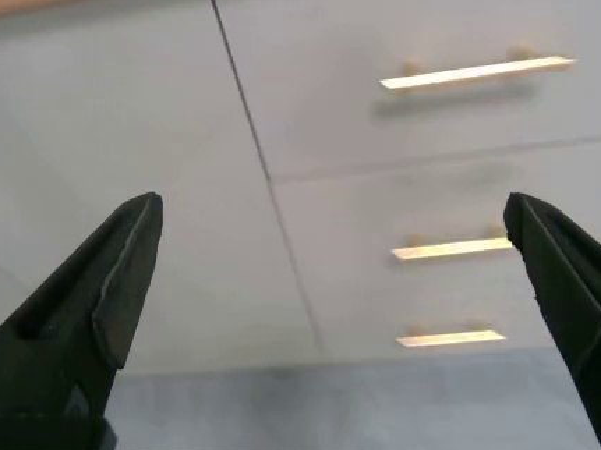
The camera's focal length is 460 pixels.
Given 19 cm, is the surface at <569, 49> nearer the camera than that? No.
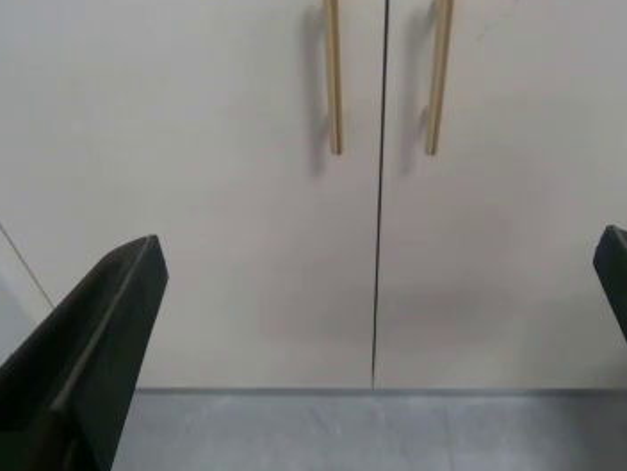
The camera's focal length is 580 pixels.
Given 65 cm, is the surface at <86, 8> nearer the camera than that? Yes.
